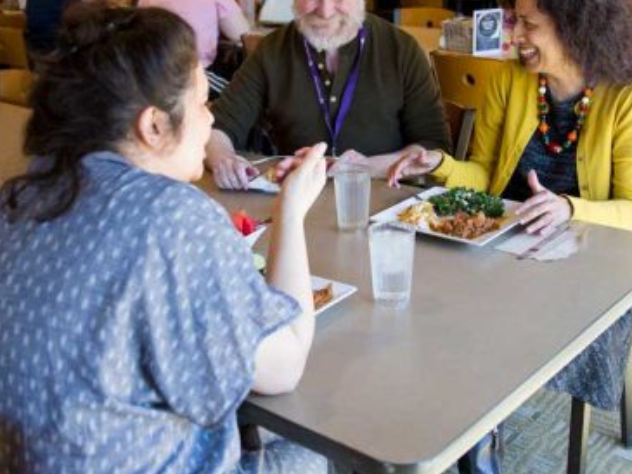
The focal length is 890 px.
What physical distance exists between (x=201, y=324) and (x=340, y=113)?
4.76 ft

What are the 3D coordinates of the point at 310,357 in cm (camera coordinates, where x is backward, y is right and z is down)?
(-132, -1, 17)

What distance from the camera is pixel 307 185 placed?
52.9 inches

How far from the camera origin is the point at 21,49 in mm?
4532

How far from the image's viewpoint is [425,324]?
1407mm

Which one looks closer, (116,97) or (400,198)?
(116,97)

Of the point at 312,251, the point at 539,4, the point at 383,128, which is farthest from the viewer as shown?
the point at 383,128

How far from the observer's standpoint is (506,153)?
7.30 ft

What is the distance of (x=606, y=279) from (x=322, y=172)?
20.8 inches

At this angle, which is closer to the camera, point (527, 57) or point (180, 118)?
point (180, 118)

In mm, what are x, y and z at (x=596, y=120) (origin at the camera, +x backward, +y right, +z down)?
(-2049, 635, -268)

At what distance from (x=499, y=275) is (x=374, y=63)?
1.00 meters

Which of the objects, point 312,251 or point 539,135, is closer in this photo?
point 312,251

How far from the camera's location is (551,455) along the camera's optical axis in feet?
7.81

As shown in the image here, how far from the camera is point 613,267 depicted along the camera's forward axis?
1592 mm

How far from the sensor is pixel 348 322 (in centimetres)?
142

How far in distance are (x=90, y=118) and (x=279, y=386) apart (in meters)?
0.43

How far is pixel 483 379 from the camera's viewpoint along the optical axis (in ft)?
4.10

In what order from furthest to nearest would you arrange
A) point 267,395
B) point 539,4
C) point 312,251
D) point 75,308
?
point 539,4 → point 312,251 → point 267,395 → point 75,308

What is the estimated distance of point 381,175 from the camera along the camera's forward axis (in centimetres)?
224

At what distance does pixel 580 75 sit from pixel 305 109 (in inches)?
29.4

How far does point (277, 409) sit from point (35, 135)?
1.59ft

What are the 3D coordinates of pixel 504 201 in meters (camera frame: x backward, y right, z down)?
(-1.85, 0.38, -0.07)
